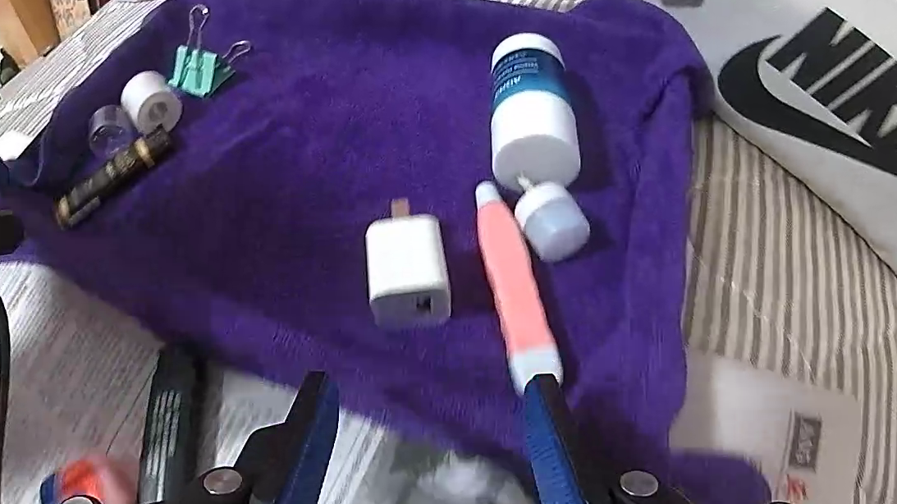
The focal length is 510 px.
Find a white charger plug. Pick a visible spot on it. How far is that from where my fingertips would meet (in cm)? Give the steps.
Where the fingertips would meet: at (435, 396), depth ≈ 12.9 cm
White charger plug: at (407, 272), depth ≈ 16.4 cm
Forward = object depth − fingertip depth = 16.4 − 12.9 = 3.5 cm
Right of the fingertips ≈ -0.9 cm
Down from the fingertips ≈ -3.2 cm
Distance = √(forward² + right² + down²) = √(3.5² + (-0.9)² + (-3.2)²) = 4.8 cm
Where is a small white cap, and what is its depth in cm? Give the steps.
Location: (551, 221)
Edge pixels: (533, 188), (571, 255)
Size in pixels = √((571 − 533)² + (255 − 188)²) = 77 px
Physical size ≈ 2.9 cm
Distance from the camera = focal length × physical size ÷ size in pixels = 510 × 2.9 ÷ 77 = 19.2 cm
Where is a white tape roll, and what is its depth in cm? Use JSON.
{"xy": [148, 99], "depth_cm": 23.7}
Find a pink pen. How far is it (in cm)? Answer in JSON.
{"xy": [516, 274], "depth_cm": 17.7}
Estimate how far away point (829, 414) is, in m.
0.14
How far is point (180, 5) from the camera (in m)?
0.29
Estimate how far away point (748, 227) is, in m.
0.20
